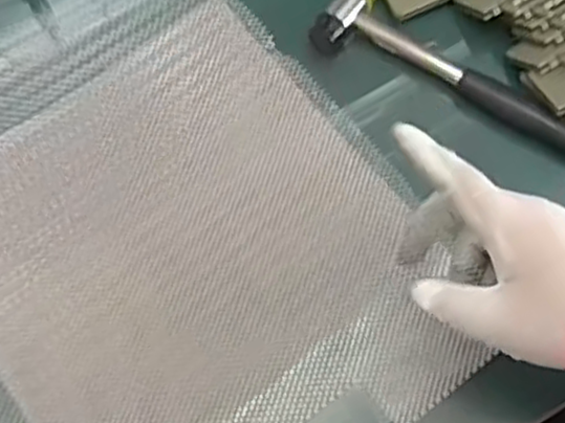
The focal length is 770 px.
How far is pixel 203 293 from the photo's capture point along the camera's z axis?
1.510 ft

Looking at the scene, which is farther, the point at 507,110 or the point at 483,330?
the point at 507,110

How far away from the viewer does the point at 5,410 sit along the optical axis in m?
0.401

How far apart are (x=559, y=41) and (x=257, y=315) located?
28.0 centimetres

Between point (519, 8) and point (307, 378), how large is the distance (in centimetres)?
29.6

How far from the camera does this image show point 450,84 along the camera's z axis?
1.796 feet

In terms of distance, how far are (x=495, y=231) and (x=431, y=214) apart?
0.203ft

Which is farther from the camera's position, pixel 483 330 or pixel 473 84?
pixel 473 84

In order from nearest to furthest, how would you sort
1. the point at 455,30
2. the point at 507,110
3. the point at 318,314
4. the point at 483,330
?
the point at 483,330, the point at 318,314, the point at 507,110, the point at 455,30

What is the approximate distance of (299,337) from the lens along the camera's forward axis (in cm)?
46.2

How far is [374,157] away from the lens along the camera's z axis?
457 mm

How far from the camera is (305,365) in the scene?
1.512 feet

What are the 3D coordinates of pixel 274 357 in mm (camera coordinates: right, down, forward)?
(-5, 88, 460)

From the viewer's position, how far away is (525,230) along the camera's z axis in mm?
379

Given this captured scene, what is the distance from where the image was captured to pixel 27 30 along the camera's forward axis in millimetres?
511

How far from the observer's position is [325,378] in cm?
46.1

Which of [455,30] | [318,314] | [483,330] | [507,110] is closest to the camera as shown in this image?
[483,330]

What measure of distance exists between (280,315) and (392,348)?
0.230 feet

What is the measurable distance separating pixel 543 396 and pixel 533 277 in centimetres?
16.8

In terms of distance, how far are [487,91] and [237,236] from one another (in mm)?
204

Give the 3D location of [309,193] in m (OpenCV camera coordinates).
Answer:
(0.017, -0.011, 0.463)

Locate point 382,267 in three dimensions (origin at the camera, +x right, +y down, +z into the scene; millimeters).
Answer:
(59, 33, 455)
